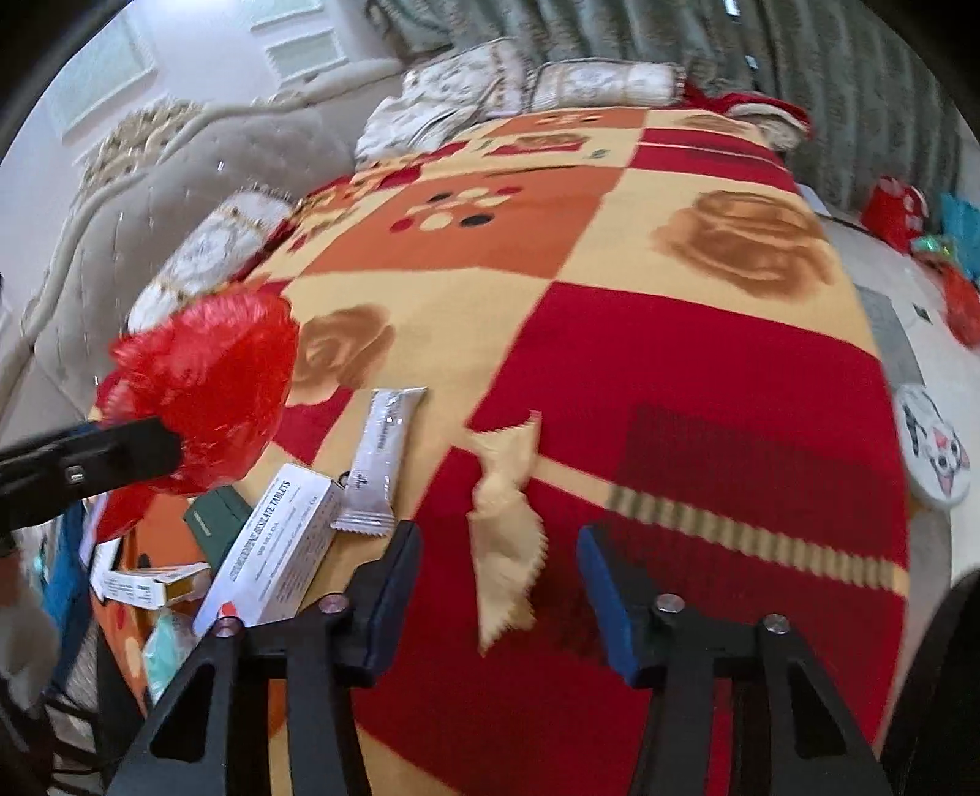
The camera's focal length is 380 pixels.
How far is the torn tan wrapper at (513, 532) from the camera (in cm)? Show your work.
True size ≈ 2.9 cm
Edge pixels: (470, 535), (544, 531)
Size in pixels = √((544 − 470)² + (535 − 531)²) = 74 px
Depth = focal length × true size ÷ size in pixels = 380 × 2.9 ÷ 74 = 14.9 cm
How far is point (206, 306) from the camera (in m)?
0.069
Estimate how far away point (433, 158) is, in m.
0.569
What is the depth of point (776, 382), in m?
0.149
